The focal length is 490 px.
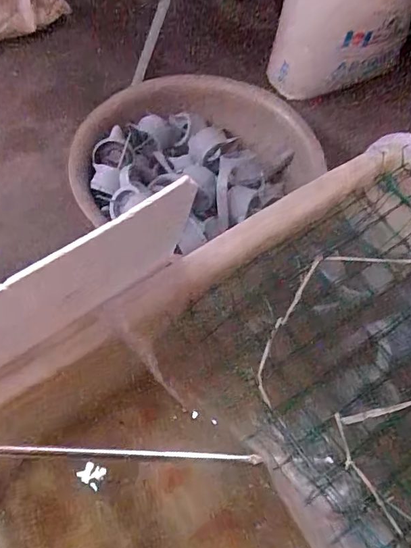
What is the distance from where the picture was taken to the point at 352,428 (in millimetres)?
775

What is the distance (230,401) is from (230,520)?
21.7 cm

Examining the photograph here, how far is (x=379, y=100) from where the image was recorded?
4.691 ft

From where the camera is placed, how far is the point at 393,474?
0.744 meters

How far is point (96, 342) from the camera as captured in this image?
791 mm

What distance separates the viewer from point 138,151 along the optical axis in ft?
3.893

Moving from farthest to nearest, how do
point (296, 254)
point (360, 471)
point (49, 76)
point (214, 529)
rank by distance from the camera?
point (49, 76)
point (296, 254)
point (214, 529)
point (360, 471)

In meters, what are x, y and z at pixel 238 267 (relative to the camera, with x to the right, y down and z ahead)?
(0.058, -0.010, 0.867)

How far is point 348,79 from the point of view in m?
1.385

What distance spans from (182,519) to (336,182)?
67.4 cm

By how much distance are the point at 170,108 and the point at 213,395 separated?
2.451 ft

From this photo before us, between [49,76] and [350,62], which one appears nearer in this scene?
[350,62]

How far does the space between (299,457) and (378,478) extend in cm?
12.6

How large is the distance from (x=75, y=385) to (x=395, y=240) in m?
0.642

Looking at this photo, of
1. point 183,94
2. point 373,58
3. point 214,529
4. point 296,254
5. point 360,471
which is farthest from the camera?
point 373,58

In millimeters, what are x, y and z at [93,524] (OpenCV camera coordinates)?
(-187, 420, 796)

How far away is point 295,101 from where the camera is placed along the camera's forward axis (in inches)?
57.74

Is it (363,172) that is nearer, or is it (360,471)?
(360,471)

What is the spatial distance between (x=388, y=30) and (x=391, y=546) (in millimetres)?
1151

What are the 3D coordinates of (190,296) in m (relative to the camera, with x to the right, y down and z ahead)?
(-0.025, 0.040, 0.847)

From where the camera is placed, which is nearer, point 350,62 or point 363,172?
point 363,172

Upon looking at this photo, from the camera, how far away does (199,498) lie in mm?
822

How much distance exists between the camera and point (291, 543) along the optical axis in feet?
2.601
